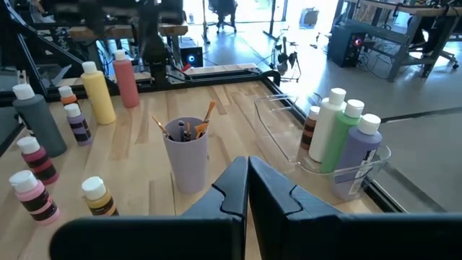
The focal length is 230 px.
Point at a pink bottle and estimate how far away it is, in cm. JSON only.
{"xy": [34, 197], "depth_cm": 35.3}
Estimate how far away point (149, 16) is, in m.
0.377
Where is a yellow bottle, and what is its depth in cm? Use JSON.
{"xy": [92, 76], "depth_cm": 55.3}
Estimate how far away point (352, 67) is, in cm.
322.7
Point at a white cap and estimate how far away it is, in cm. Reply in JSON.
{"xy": [23, 180], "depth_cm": 33.7}
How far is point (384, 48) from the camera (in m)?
3.089
